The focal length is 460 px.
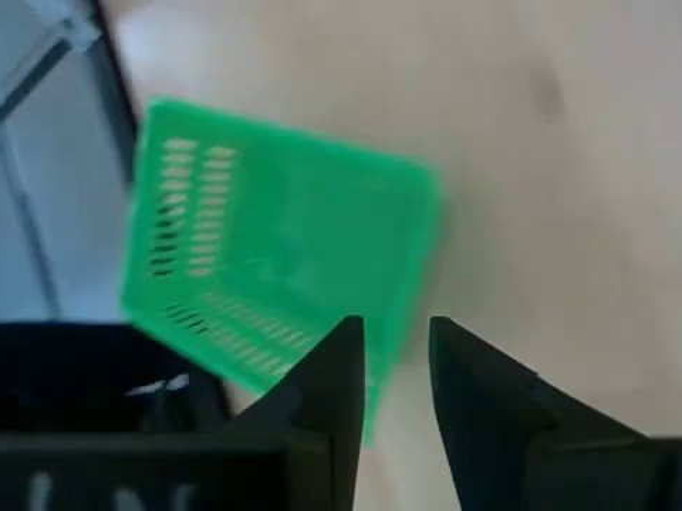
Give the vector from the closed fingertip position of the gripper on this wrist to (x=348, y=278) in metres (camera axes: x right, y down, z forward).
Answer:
(-0.011, -0.006, 0.134)

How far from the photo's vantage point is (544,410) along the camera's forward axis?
5.9 centimetres

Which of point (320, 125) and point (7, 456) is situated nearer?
point (7, 456)

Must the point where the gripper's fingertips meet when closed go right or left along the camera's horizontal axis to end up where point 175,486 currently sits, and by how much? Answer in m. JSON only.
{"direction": "left", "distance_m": 0.027}

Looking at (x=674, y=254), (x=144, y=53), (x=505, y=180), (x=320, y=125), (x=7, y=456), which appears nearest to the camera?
(x=7, y=456)

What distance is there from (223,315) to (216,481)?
0.231m

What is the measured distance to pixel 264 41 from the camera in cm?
26.2

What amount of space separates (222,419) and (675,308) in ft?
0.843

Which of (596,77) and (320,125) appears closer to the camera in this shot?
(596,77)

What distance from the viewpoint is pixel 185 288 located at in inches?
10.57

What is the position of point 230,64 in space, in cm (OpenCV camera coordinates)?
(-6.6, -11.5, 27.7)

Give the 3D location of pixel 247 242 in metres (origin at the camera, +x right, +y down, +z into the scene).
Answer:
(-0.056, -0.008, 0.276)

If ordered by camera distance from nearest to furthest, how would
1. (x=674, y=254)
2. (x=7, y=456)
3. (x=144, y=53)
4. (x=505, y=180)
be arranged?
(x=7, y=456), (x=674, y=254), (x=505, y=180), (x=144, y=53)

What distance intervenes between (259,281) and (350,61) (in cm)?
13.3

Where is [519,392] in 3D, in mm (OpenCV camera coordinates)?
(26, 20, 65)

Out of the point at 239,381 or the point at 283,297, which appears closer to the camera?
the point at 239,381

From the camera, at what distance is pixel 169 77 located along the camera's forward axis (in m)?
0.306

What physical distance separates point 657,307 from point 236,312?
0.205 meters

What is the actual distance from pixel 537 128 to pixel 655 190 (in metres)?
0.052

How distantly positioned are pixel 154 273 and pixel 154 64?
0.508 feet

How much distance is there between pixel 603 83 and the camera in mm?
176

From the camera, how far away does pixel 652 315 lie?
0.173 metres

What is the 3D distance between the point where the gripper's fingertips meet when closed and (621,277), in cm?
12.1

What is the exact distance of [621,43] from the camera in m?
0.172

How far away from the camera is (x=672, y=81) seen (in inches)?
6.47

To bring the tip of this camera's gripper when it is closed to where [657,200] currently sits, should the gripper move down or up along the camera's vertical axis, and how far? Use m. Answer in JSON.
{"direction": "up", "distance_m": 0.040}

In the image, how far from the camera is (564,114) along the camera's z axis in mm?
184
